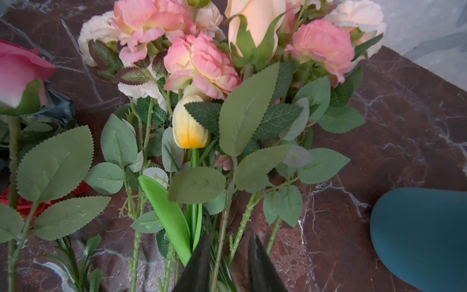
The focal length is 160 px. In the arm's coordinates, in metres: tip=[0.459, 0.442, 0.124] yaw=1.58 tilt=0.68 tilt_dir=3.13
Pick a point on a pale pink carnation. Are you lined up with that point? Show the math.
Pale pink carnation: at (321, 43)
Going straight down, the gripper lands at: (228, 220)
Offset right in the image: about 0.086 m
Offset up in the image: about 0.152 m
Image right, in the arm's axes = (cos(yaw), sin(yaw)) = (cos(1.58), sin(1.58)) = (-0.009, 1.000)
Image up, in the arm's axes = (-sin(yaw), cos(yaw)) = (-1.000, -0.009)
Move = offset right * image right + offset up * image up = 0.086 * (-0.009, 1.000) + 0.152 * (-1.000, -0.009) = (-0.153, 0.085) m
Goal = tip + move = (0.459, 0.442) + (-0.153, 0.085) = (0.306, 0.527) m
Distance to move = sqrt((-0.153)^2 + 0.085^2) = 0.175 m
Lined up (within 0.02 m)? 0.175 >= 0.02, so no
